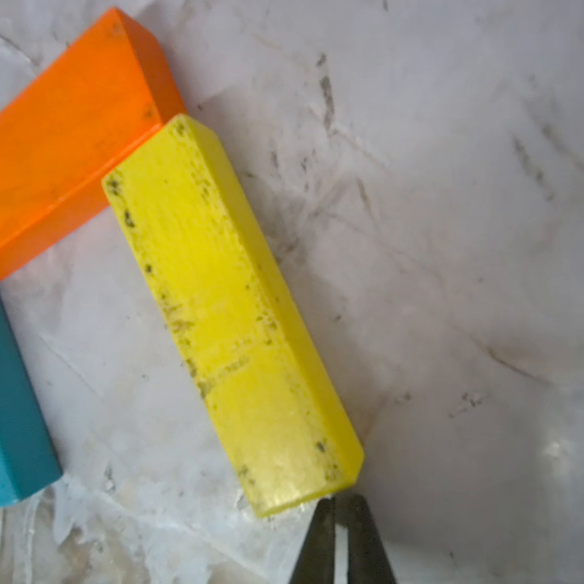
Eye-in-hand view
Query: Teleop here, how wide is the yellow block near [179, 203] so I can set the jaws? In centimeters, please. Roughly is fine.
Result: 3 centimeters
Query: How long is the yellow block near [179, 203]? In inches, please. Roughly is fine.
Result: 3 inches
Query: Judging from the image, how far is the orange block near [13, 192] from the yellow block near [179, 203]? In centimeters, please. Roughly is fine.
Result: 5 centimeters
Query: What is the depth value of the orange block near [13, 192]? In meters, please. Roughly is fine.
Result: 0.10 meters
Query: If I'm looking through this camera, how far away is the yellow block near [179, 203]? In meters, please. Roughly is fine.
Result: 0.08 meters
